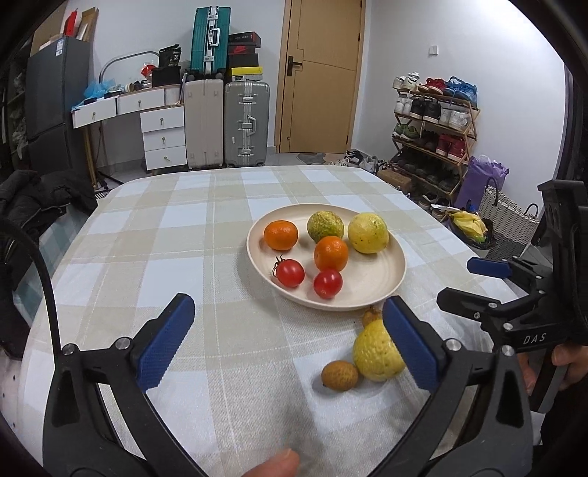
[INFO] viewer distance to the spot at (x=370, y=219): 0.3 m
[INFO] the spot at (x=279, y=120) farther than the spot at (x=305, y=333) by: 2.2 m
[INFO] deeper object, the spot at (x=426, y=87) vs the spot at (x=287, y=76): the spot at (x=287, y=76)
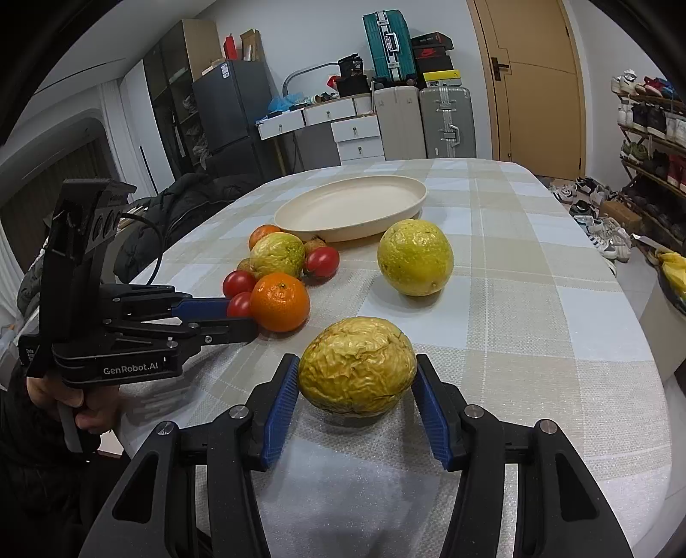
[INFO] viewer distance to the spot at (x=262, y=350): 0.2 m
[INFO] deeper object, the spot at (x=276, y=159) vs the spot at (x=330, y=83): the spot at (x=276, y=159)
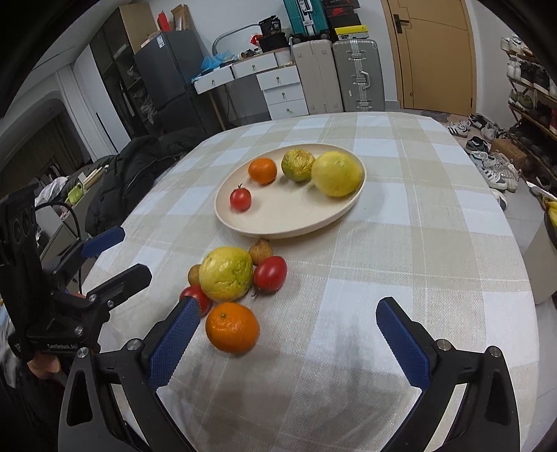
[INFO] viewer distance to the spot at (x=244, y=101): 1.9 m
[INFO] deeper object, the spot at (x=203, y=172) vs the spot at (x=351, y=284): the spot at (x=203, y=172)
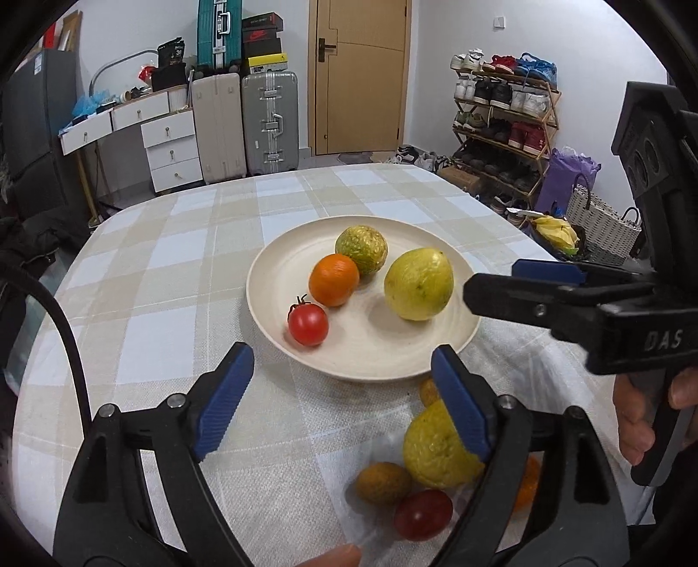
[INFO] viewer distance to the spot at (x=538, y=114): 1.1 m
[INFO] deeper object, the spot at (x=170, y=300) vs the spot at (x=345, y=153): the spot at (x=345, y=153)
